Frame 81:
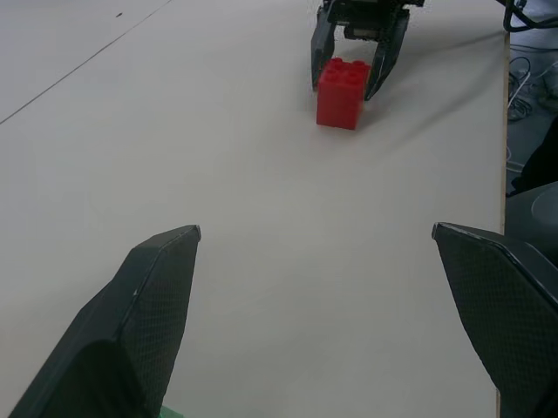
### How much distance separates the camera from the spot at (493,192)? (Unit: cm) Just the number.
20.4

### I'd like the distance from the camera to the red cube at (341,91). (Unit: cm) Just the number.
23.6

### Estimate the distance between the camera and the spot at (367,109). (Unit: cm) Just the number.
26.0

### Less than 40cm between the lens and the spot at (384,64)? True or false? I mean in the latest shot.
true

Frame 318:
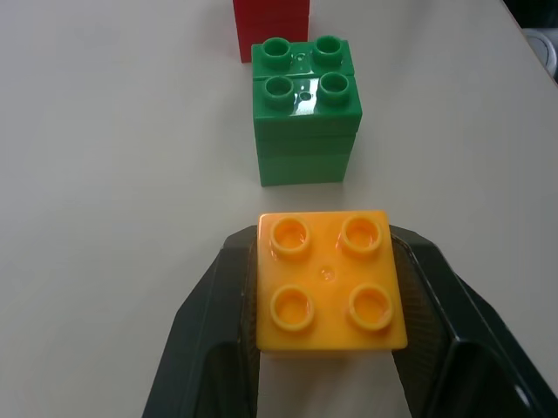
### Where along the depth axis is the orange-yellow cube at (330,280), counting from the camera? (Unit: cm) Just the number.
7.9

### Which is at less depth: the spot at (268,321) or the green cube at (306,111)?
spot at (268,321)

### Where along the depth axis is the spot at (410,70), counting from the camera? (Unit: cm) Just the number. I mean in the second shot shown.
14.4

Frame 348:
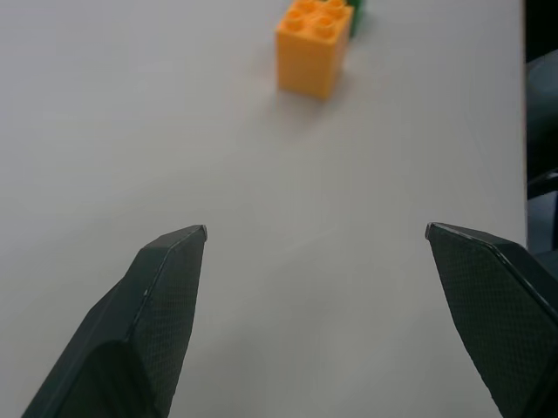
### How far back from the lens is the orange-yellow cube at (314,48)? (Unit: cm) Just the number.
16.7

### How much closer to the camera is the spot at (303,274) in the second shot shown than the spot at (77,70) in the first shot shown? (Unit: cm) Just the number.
26.2

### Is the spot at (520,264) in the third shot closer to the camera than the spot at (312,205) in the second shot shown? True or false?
true

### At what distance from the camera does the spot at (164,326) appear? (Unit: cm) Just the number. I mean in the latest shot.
6.9

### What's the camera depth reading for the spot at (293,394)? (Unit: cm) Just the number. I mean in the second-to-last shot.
8.8

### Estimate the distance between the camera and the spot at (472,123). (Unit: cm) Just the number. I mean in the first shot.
24.2

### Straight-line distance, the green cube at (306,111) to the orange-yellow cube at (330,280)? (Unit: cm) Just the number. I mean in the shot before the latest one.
4.7

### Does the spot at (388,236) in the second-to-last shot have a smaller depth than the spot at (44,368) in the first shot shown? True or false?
false

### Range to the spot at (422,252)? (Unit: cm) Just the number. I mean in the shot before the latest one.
7.5

